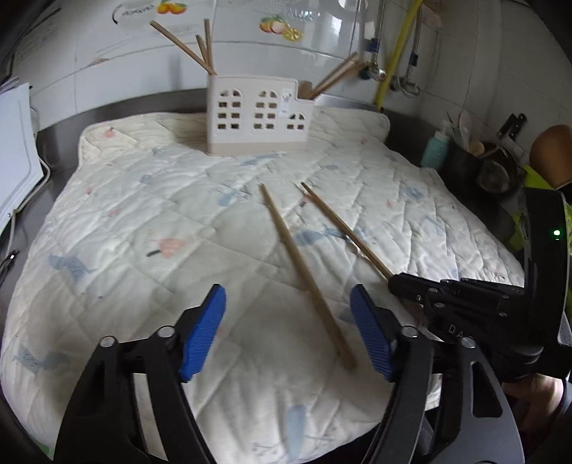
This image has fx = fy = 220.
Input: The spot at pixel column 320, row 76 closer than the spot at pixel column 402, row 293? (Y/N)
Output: N
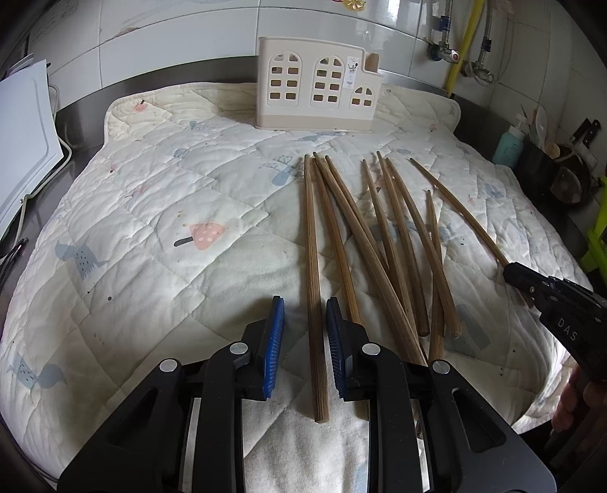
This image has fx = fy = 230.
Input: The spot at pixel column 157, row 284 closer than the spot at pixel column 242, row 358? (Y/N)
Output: N
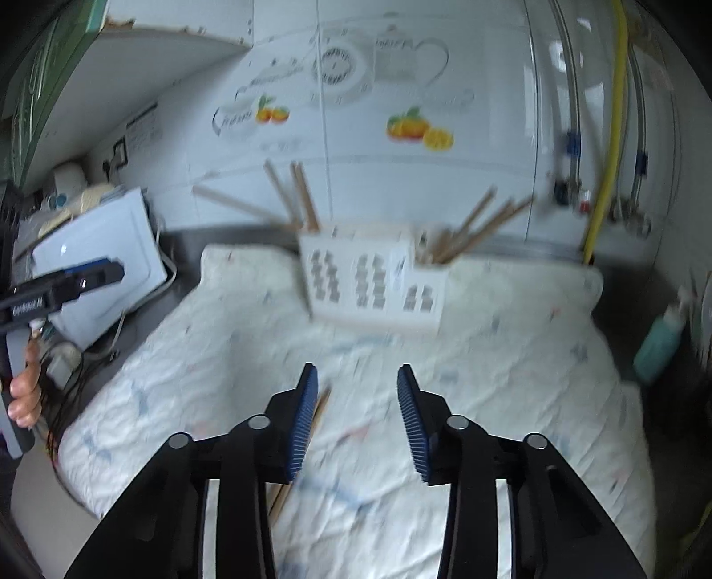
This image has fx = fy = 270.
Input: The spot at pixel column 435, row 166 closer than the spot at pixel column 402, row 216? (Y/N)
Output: Y
